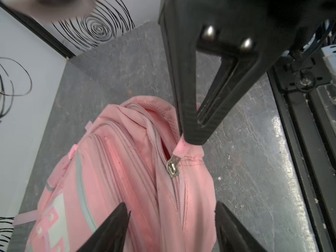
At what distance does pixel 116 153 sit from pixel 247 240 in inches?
6.69

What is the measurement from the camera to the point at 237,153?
25.1cm

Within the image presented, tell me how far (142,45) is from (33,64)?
44.5cm

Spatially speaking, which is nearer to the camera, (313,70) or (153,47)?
(313,70)

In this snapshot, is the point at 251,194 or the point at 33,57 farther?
the point at 33,57

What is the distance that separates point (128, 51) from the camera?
487mm

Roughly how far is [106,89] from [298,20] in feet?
1.569

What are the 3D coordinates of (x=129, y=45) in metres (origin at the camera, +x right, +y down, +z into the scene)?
(-0.134, -0.260, 0.495)

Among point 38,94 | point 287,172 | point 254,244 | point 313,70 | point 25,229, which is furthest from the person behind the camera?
point 38,94

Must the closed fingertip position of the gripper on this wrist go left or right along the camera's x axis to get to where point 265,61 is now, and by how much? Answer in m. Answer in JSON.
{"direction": "right", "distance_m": 0.051}

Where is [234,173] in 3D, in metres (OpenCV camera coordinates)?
(0.118, 0.079, 0.242)

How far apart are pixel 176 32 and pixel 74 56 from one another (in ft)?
2.691

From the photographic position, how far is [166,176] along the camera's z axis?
13.5cm

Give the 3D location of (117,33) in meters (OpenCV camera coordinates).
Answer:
(-0.208, -0.361, 0.598)

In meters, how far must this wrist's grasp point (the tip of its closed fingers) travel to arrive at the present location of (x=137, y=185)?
0.081

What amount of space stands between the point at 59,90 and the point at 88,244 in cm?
68.4

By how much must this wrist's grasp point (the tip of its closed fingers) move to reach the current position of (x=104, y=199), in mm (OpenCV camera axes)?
(-81, 33, 83)

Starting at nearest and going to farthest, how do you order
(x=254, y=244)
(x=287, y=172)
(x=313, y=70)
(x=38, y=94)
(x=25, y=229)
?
1. (x=254, y=244)
2. (x=287, y=172)
3. (x=313, y=70)
4. (x=25, y=229)
5. (x=38, y=94)

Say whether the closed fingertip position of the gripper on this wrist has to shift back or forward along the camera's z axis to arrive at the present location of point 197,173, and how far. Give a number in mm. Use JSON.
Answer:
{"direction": "forward", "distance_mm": 50}

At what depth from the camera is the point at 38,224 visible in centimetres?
23.1

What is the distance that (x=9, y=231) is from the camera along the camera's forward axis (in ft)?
1.443

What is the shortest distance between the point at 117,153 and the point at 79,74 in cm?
51.0

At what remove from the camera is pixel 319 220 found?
0.607 feet

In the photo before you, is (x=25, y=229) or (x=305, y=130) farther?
(x=25, y=229)

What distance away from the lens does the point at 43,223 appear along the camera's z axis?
0.737ft

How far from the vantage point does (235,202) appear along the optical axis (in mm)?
229

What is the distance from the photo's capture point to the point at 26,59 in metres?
0.544
